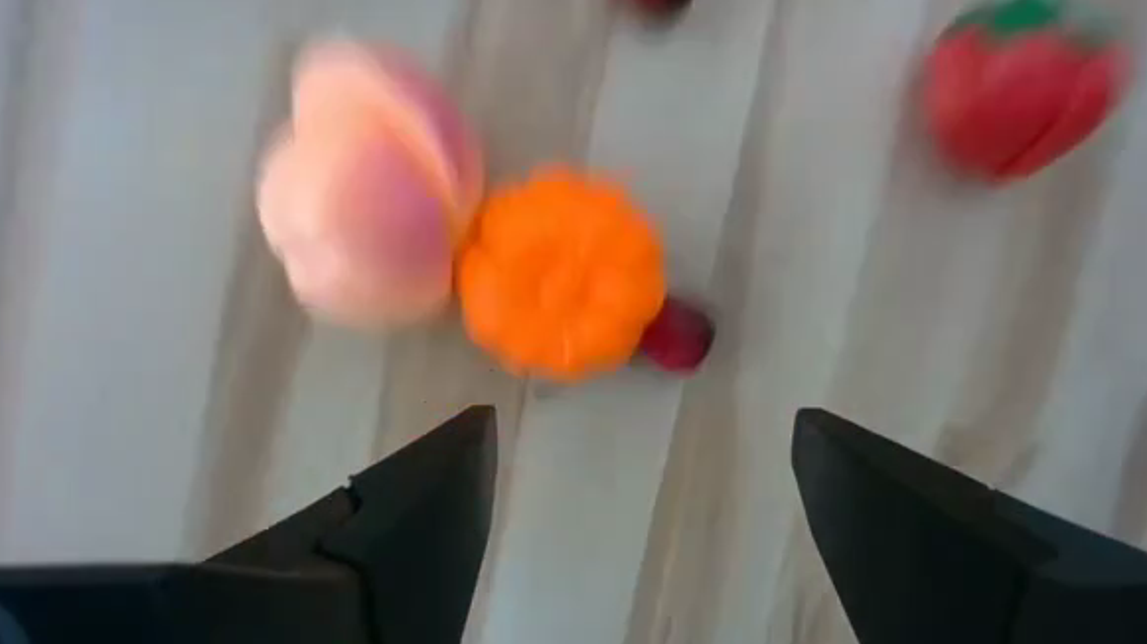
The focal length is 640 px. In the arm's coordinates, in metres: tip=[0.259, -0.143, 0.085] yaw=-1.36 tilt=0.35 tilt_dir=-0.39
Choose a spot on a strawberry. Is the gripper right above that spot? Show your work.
Strawberry: at (1021, 81)
Going straight down, the gripper lands at: (570, 372)
Error right in the image ≈ 0.108 m
Error up in the image ≈ 0.077 m
Image right, in the arm's axes = (cos(yaw), sin(yaw)) = (cos(-1.36), sin(-1.36)) = (0.209, -0.978)
Image up, in the arm's axes = (-sin(yaw), cos(yaw)) = (0.978, 0.209)
Move = error right * image right + error up * image up = 0.108 * (0.209, -0.978) + 0.077 * (0.978, 0.209) = (0.098, -0.090) m
Goal = tip + move = (0.259, -0.143) + (0.098, -0.090) = (0.357, -0.233) m
Distance to move = sqrt(0.098^2 + (-0.090)^2) = 0.133 m
Lined up (within 0.02 m)? 0.133 >= 0.02, so no
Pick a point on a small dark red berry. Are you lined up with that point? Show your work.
Small dark red berry: at (678, 332)
Going straight down, the gripper lands at: (570, 372)
Error right in the image ≈ 0.025 m
Error up in the image ≈ 0.013 m
Image right, in the arm's axes = (cos(yaw), sin(yaw)) = (cos(-1.36), sin(-1.36)) = (0.209, -0.978)
Image up, in the arm's axes = (-sin(yaw), cos(yaw)) = (0.978, 0.209)
Move = error right * image right + error up * image up = 0.025 * (0.209, -0.978) + 0.013 * (0.978, 0.209) = (0.018, -0.022) m
Goal = tip + move = (0.259, -0.143) + (0.018, -0.022) = (0.277, -0.165) m
Distance to move = sqrt(0.018^2 + (-0.022)^2) = 0.028 m
Lined up (within 0.02 m)? 0.028 >= 0.02, so no
